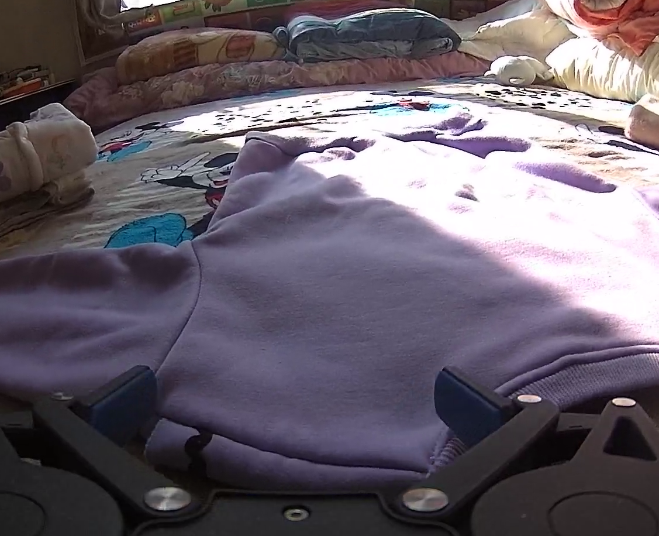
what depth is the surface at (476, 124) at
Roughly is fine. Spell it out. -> Forty-seven centimetres
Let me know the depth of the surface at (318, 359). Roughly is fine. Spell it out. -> Nineteen centimetres
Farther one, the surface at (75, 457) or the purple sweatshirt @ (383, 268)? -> The purple sweatshirt @ (383, 268)
